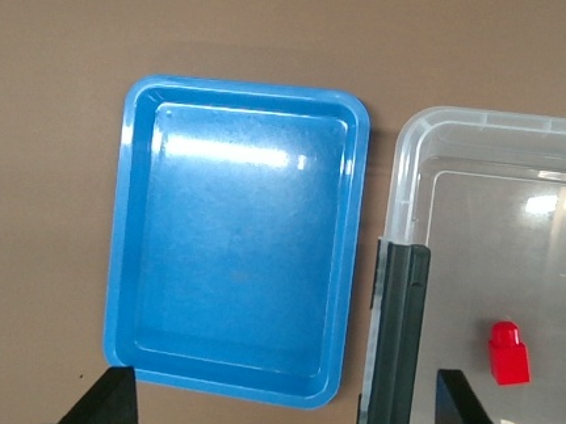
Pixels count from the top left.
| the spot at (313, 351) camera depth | 22.0 inches |
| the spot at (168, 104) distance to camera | 22.7 inches |
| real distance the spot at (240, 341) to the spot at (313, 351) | 3.2 inches |
